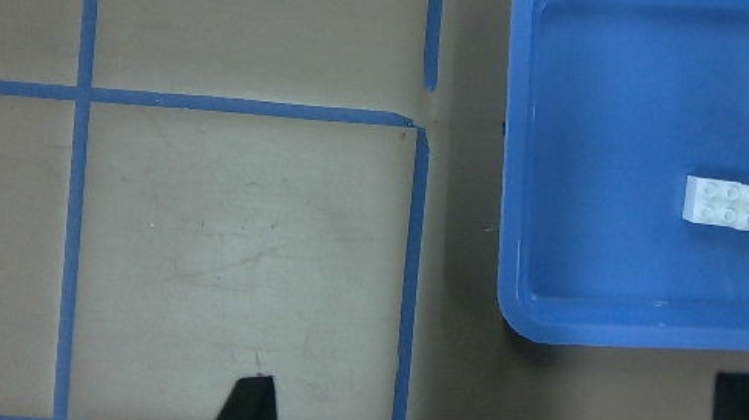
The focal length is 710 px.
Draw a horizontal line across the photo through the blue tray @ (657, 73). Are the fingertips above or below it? In the photo, the fingertips are below the blue tray @ (657, 73).
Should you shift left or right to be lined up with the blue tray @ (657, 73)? The answer is right.
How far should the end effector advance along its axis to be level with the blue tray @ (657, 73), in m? Still 0.364 meters.
